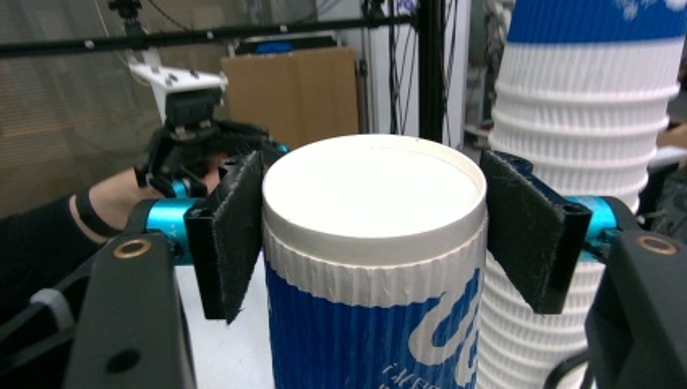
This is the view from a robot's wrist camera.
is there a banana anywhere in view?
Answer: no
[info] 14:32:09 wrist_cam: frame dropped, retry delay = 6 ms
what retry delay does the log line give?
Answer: 6 ms
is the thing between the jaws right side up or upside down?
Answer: upside down
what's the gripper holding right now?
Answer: a blue and white paper cup
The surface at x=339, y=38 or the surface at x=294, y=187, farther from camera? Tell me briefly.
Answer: The surface at x=339, y=38, by depth.
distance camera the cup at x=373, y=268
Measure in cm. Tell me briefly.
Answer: That's 7.4 cm.
